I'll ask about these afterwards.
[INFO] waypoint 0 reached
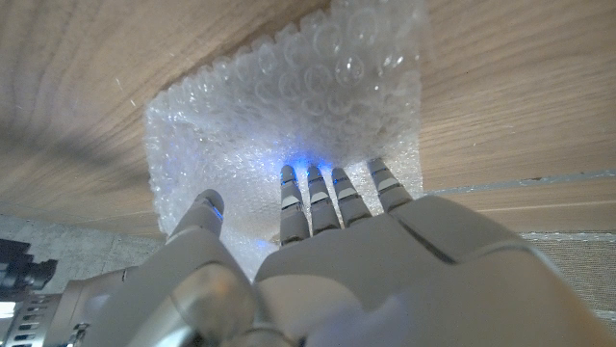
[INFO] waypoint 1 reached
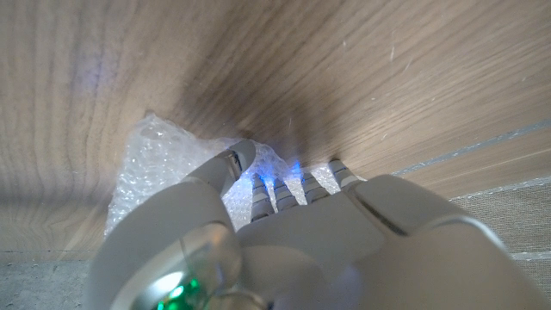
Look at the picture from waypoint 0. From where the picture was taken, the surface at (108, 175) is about 10 in away.
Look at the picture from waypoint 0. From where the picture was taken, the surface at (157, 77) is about 5 in away.
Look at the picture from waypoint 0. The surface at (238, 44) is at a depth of 4 in.
